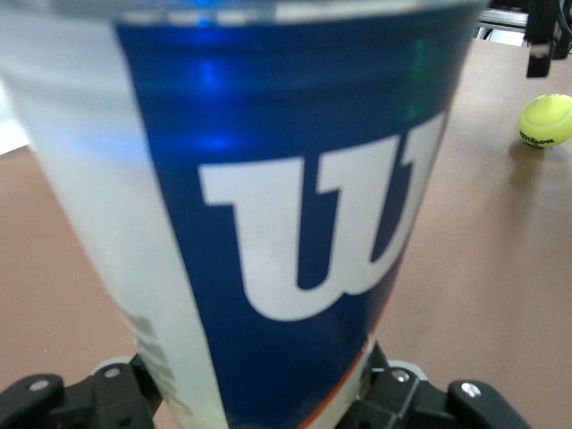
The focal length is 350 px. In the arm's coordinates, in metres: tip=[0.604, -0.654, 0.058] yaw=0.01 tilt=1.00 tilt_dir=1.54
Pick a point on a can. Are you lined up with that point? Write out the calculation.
Can: pixel (237, 151)
Where the gripper would land if lowered straight down: (266, 402)
Error right in the picture ≈ -0.005 m
Error up in the picture ≈ -0.034 m, ignoring height (the point only appears above the landing spot because of the viewpoint)
Picture right, in the arm's axes = (cos(yaw), sin(yaw)) = (cos(0.01), sin(0.01)) = (1.000, 0.010)
Picture up, in the arm's axes = (-sin(yaw), cos(yaw)) = (-0.010, 1.000)
Move = error right × picture right + error up × picture up = -0.005 × (1.000, 0.010) + (-0.034) × (-0.010, 1.000) = (-0.005, -0.034) m
Target = tip + move = (0.604, -0.654) + (-0.005, -0.034) = (0.599, -0.688) m
Length of the move = √((-0.005)² + (-0.034)²) = 0.034 m
Lined up (within 0.02 m)? 0.034 ≥ 0.02, so no
